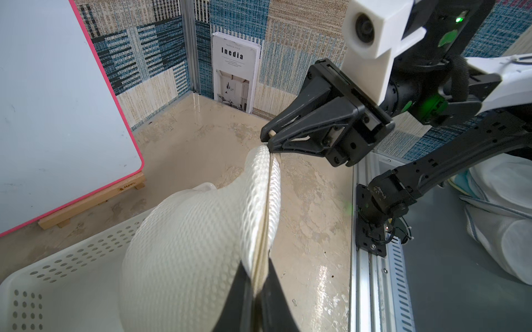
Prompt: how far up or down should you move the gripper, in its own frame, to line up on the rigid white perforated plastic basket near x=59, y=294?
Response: Down: 0.24 meters.

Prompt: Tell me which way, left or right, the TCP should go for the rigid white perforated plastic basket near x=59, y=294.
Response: Left.

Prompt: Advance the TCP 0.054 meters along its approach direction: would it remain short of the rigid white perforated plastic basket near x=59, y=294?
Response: Yes.

